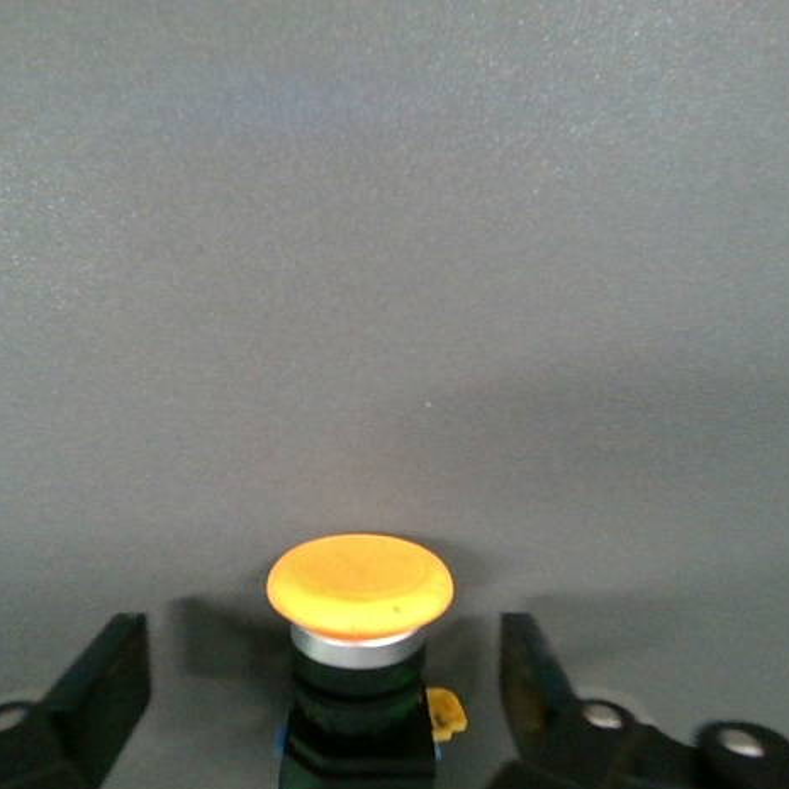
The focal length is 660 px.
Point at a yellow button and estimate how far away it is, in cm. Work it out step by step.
Pixel: (346, 586)
Edges: (267, 587), (452, 587)
Span in the image = 452 - 267 = 185 px
Physical span ≈ 3.9 cm
Distance from the camera = focal length * physical span / span in the image = 660 * 3.9 / 185 = 13.9 cm
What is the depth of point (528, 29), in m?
0.14
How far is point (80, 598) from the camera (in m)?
0.16
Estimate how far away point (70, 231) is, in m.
0.15
